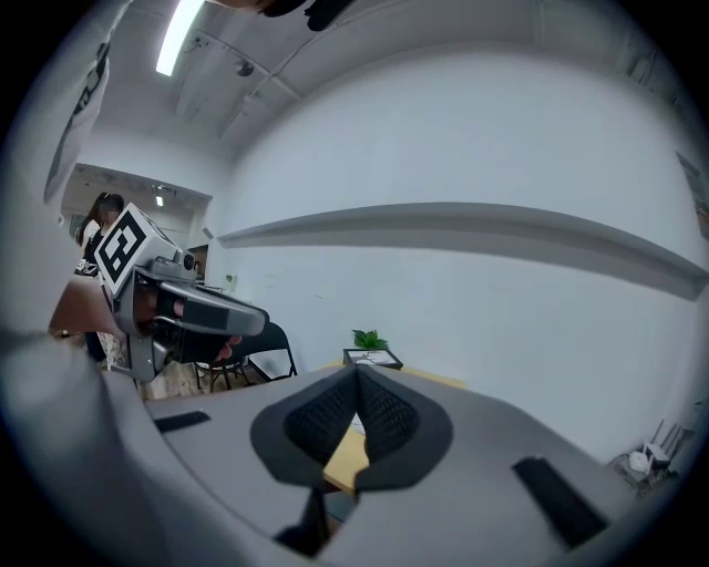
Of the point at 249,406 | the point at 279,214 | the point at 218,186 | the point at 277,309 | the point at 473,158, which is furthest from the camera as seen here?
the point at 218,186

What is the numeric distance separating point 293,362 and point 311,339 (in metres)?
0.217

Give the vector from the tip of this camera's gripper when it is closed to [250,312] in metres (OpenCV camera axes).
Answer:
(-0.087, -0.028, 0.026)

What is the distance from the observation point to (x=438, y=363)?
2.329ft

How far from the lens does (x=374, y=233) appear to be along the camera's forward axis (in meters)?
0.907

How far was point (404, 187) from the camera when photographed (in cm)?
67.5

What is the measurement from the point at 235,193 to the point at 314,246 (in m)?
1.863

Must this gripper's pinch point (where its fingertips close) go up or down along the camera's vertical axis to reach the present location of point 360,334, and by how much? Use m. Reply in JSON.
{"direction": "down", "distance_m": 0.229}

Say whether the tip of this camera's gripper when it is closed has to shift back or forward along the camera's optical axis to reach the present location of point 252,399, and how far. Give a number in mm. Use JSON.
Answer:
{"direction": "back", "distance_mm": 53}

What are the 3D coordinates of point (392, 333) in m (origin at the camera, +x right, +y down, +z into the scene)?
(0.181, 0.259, 0.838)

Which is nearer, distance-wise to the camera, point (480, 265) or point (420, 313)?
point (480, 265)

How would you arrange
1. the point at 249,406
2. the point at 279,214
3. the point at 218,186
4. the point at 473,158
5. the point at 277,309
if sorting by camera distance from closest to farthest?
the point at 249,406 → the point at 473,158 → the point at 279,214 → the point at 277,309 → the point at 218,186

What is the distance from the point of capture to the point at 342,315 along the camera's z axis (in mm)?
1004

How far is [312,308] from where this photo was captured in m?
1.142

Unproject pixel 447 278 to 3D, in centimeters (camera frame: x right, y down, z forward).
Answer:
(40.6, -2.5, 71.1)

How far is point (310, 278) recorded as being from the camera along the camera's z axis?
1157mm

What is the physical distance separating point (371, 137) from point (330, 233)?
0.636m

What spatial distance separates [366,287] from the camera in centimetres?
92.6

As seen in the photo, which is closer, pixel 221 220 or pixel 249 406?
pixel 249 406

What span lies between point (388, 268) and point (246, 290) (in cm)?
168.5

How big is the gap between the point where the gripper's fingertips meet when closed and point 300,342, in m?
1.248

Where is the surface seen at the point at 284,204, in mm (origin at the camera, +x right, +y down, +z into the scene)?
(-559, -607, 1150)

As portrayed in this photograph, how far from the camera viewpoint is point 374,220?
35.79 inches

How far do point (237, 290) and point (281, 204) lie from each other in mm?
1381

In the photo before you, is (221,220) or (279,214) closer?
(279,214)

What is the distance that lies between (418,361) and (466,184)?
0.822m

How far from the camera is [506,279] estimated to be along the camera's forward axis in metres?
0.575
